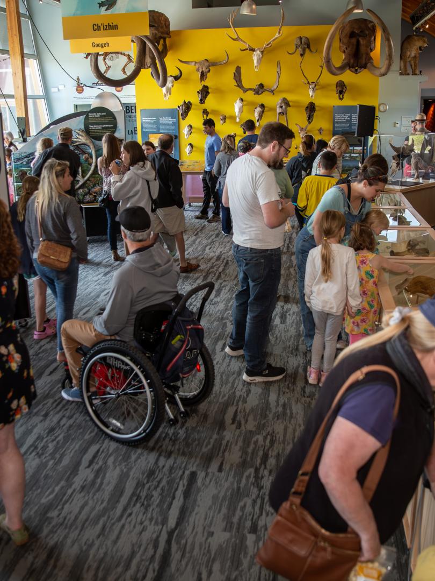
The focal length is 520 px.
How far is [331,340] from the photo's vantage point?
3473 millimetres

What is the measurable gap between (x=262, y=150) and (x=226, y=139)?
4613 millimetres

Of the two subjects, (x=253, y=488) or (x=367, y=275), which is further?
(x=367, y=275)

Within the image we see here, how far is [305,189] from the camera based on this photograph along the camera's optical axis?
14.3ft

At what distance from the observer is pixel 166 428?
315cm

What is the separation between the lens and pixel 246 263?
132 inches

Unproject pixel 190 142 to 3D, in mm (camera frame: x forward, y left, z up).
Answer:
(10852, 571, 3117)

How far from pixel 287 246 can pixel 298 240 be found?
148 inches

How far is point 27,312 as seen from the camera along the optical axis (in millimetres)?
4754

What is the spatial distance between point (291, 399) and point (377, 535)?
212 cm

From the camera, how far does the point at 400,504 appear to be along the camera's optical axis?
1.39 meters

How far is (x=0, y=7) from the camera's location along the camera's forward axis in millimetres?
11656

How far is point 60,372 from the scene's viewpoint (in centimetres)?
389

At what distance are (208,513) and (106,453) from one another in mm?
758

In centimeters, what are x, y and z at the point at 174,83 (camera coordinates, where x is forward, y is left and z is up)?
(1056, 89, 423)

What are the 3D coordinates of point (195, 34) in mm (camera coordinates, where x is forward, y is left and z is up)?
(10289, 434, 5111)

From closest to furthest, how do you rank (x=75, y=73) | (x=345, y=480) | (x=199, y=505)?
(x=345, y=480) < (x=199, y=505) < (x=75, y=73)

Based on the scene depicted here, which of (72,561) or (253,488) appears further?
(253,488)

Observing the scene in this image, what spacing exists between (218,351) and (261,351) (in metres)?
0.63

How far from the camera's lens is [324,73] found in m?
10.1

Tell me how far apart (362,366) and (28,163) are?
22.7 feet

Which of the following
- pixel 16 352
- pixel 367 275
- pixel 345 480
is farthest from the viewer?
pixel 367 275

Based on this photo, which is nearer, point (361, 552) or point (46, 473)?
point (361, 552)
